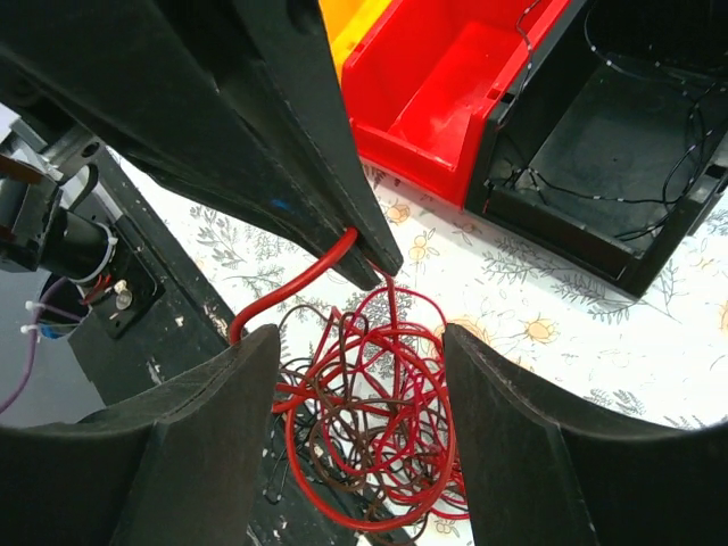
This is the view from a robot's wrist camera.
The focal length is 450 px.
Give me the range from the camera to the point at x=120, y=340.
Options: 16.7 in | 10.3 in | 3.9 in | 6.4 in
16.7 in
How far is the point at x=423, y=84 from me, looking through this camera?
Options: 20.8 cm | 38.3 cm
38.3 cm
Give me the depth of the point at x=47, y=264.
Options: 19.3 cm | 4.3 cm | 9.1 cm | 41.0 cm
41.0 cm
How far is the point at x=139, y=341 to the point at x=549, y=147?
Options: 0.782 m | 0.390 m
0.390 m
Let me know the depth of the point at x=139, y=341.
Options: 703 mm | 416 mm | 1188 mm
416 mm
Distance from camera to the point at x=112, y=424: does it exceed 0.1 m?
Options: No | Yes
No
